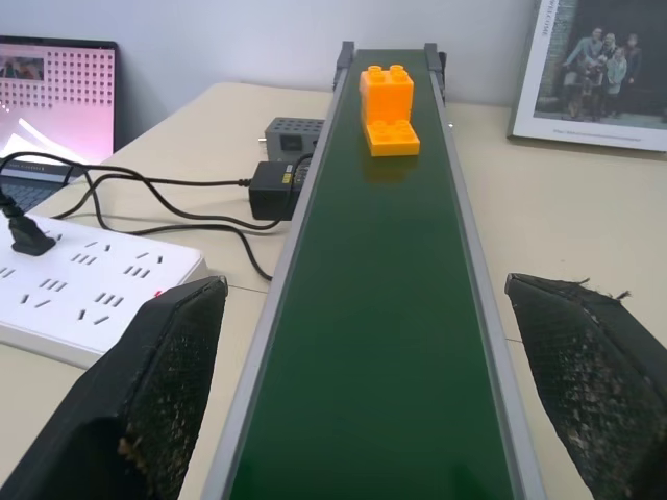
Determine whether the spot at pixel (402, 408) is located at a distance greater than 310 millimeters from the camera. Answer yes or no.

no

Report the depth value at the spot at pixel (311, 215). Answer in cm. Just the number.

24.1

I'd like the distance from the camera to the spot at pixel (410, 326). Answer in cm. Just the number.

17.2

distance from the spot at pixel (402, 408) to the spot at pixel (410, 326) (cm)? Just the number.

3.8

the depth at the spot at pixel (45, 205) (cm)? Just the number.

38.9

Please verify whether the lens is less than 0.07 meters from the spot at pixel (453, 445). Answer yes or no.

no

